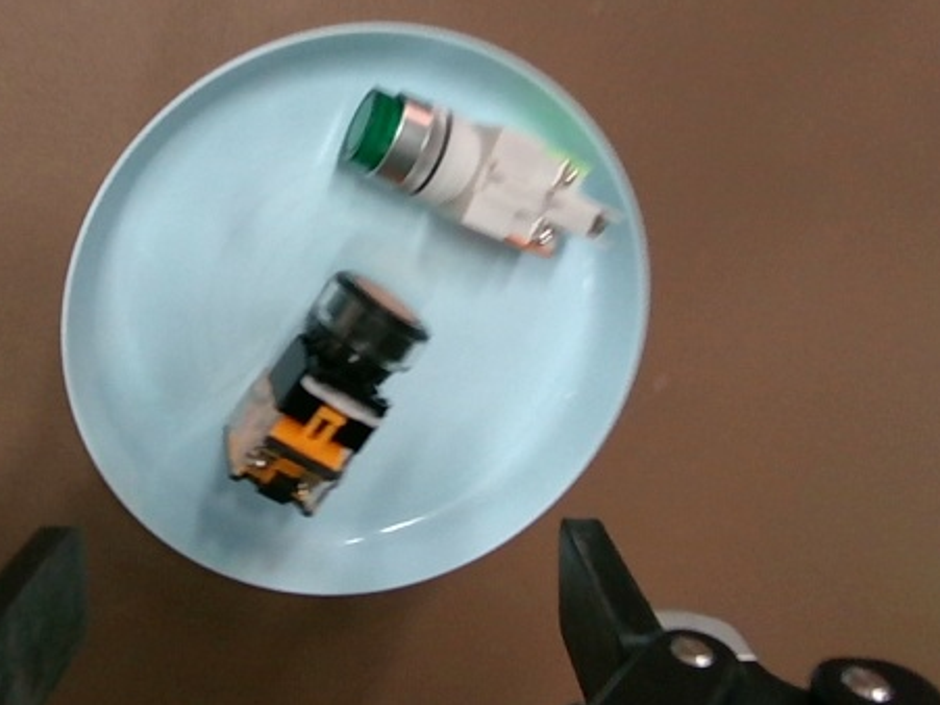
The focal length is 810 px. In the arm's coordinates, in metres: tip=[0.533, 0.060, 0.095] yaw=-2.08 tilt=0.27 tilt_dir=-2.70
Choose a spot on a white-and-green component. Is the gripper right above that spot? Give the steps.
White-and-green component: pixel (476, 167)
Where the gripper would land: (286, 393)
Gap right in the image ≈ 0.057 m
Gap up in the image ≈ 0.062 m
Image right, in the arm's axes = (cos(yaw), sin(yaw)) = (cos(-2.08), sin(-2.08)) = (-0.487, -0.873)
Image up, in the arm's axes = (-sin(yaw), cos(yaw)) = (0.873, -0.487)
Move = gap right × image right + gap up × image up = 0.057 × (-0.487, -0.873) + 0.062 × (0.873, -0.487) = (0.026, -0.080) m
New position = tip + move = (0.533, 0.060) + (0.026, -0.080) = (0.559, -0.020) m
Distance to move = √(0.026² + (-0.080)²) = 0.084 m
Lined up (within 0.02 m)? 0.084 ≥ 0.02, so no
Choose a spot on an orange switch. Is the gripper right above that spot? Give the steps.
Orange switch: pixel (328, 399)
Where the gripper would land: (286, 393)
Gap right in the image ≈ 0.011 m
Gap up in the image ≈ -0.001 m
Image right, in the arm's axes = (cos(yaw), sin(yaw)) = (cos(-2.08), sin(-2.08)) = (-0.487, -0.873)
Image up, in the arm's axes = (-sin(yaw), cos(yaw)) = (0.873, -0.487)
Move = gap right × image right + gap up × image up = 0.011 × (-0.487, -0.873) + (-0.001) × (0.873, -0.487) = (-0.006, -0.009) m
New position = tip + move = (0.533, 0.060) + (-0.006, -0.009) = (0.527, 0.051) m
Distance to move = √((-0.006)² + (-0.009)²) = 0.011 m
Lined up (within 0.02 m)? 0.011 < 0.02, so yes
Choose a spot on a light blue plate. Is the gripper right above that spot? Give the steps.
Light blue plate: pixel (165, 288)
Where the gripper would land: (286, 393)
Gap right in the image ≈ -0.032 m
Gap up in the image ≈ 0.025 m
Image right, in the arm's axes = (cos(yaw), sin(yaw)) = (cos(-2.08), sin(-2.08)) = (-0.487, -0.873)
Image up, in the arm's axes = (-sin(yaw), cos(yaw)) = (0.873, -0.487)
Move = gap right × image right + gap up × image up = -0.032 × (-0.487, -0.873) + 0.025 × (0.873, -0.487) = (0.037, 0.016) m
New position = tip + move = (0.533, 0.060) + (0.037, 0.016) = (0.570, 0.076) m
Distance to move = √(0.037² + 0.016²) = 0.040 m
Lined up (within 0.02 m)? 0.040 ≥ 0.02, so no
